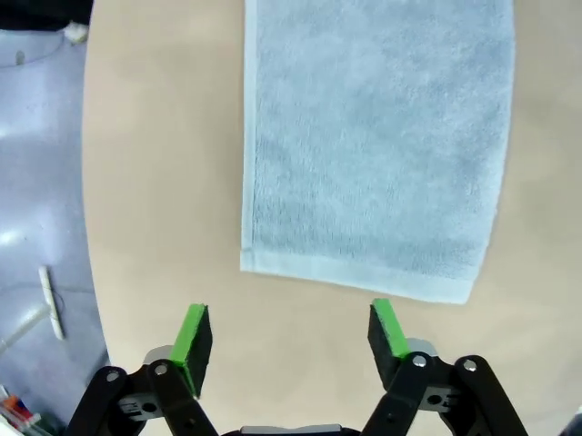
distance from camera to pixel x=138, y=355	29.2cm
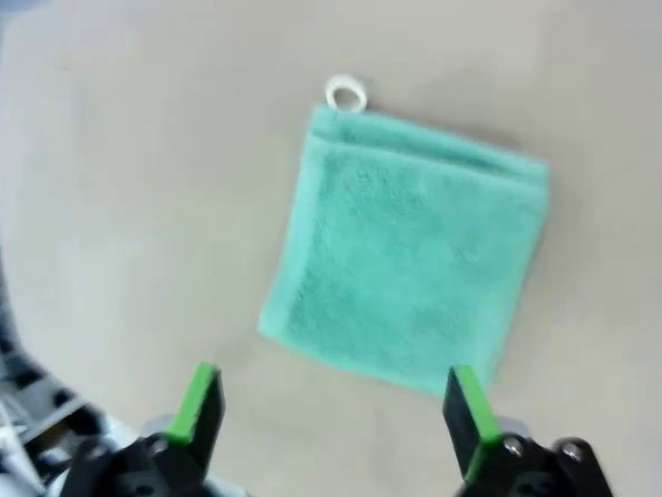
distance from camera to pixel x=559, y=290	24.5cm
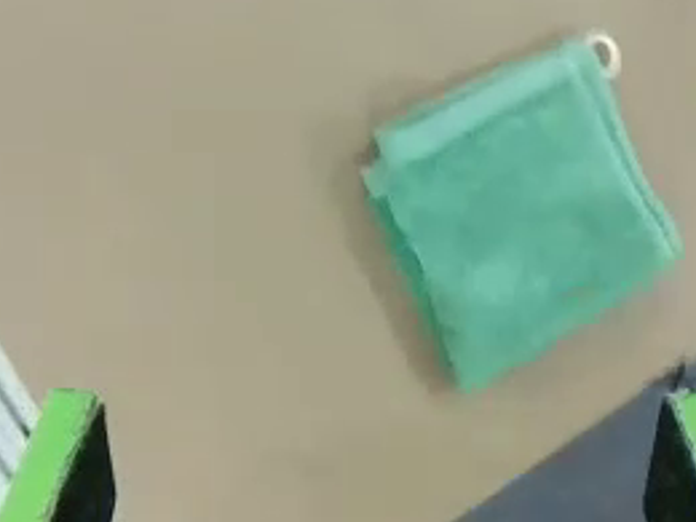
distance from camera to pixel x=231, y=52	57.4cm
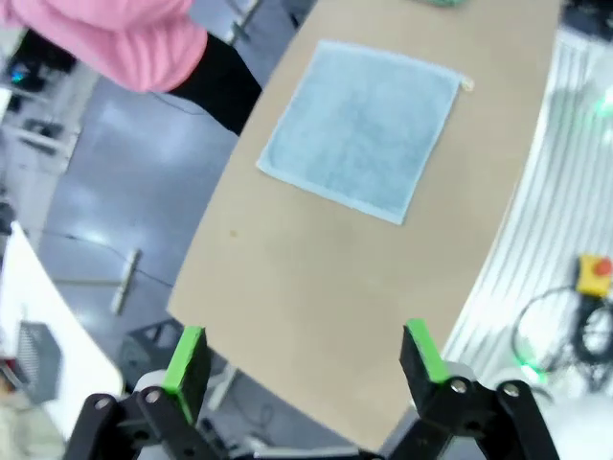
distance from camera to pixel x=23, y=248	126.6cm
